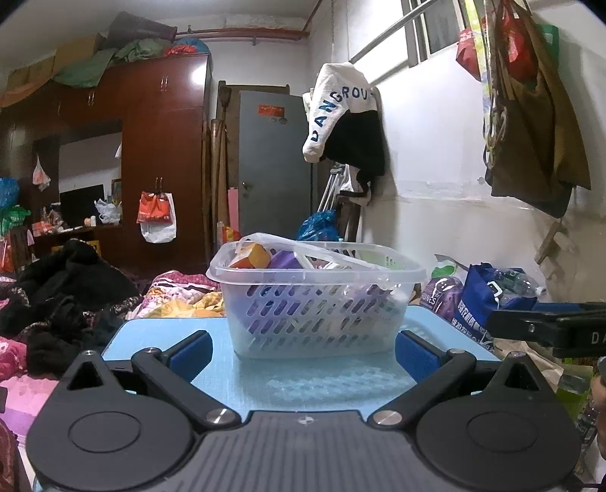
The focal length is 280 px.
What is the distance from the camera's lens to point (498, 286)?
707 millimetres

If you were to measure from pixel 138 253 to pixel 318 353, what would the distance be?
2454 mm

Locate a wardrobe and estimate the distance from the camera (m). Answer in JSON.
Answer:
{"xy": [159, 159], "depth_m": 2.123}

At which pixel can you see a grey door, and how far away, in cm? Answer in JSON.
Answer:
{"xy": [277, 167], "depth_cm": 271.9}

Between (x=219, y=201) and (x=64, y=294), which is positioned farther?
(x=219, y=201)

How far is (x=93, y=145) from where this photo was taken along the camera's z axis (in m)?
2.238

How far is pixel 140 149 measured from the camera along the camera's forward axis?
2048 millimetres

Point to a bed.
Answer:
(32, 392)

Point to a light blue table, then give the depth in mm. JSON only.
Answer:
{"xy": [303, 379], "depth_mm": 331}

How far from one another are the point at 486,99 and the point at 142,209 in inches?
97.77

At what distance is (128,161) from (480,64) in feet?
8.543

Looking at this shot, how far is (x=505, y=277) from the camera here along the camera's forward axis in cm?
69.7

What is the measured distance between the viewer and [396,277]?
0.337 metres

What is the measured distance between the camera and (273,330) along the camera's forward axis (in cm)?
35.5

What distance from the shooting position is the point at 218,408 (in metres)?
0.065

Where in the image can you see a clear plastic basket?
(314,303)

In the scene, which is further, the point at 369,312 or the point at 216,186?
the point at 216,186

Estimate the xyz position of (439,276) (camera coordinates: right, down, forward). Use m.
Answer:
(0.551, 0.029, 1.054)

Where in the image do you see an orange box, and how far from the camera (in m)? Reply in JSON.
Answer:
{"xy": [252, 256], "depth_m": 0.380}

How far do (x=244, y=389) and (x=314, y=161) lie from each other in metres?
1.281

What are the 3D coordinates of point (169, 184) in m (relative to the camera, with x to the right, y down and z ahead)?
(-1.176, -0.747, 2.212)

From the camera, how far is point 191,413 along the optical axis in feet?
0.207
